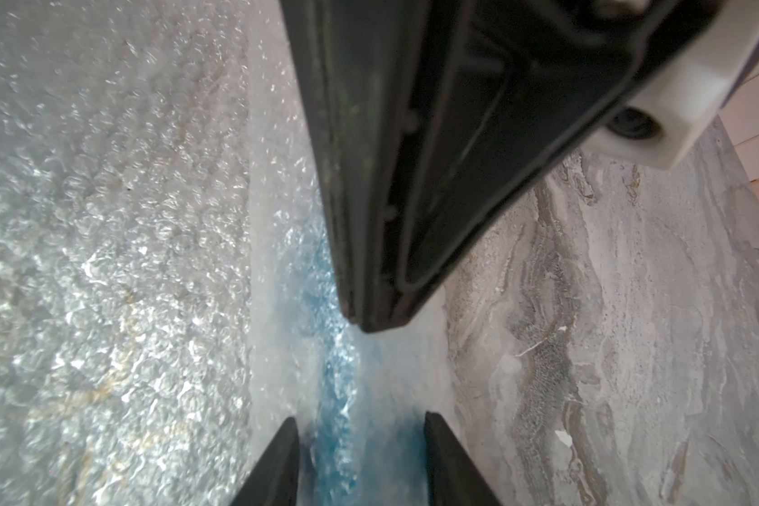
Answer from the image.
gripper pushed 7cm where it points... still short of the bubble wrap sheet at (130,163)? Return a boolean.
True
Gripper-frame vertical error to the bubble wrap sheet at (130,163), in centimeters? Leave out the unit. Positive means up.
+6.1
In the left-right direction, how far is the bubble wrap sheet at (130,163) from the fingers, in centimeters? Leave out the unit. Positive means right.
-11.6
